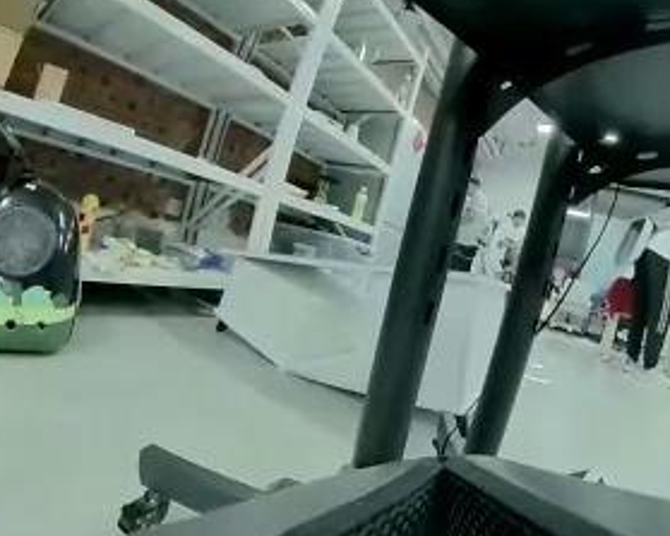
Could you estimate how much farther the point at 162,203 is from the camera than the point at 296,328? Answer in mm. Number only.
829

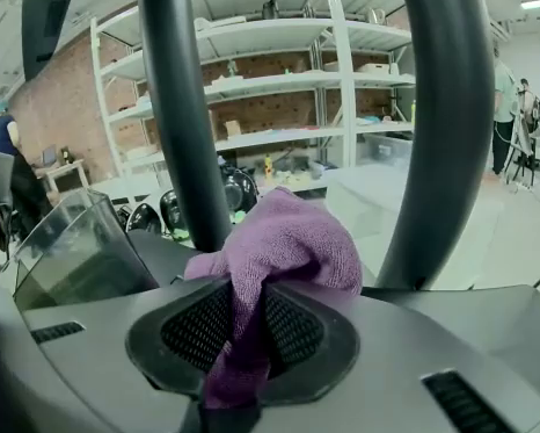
Could you estimate how much farther the point at 100,121 is from the camera than the point at 349,95? Answer in mm. Number only.
321

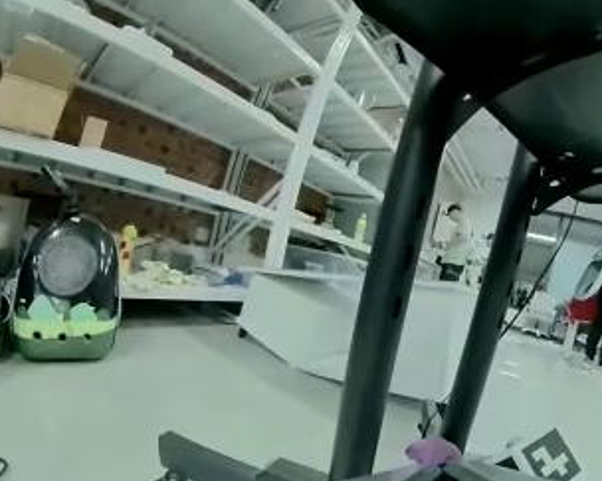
Could you estimate how much farther the point at 208,276 is from the camera than the point at 503,293? Answer in mm. Number only.
1358

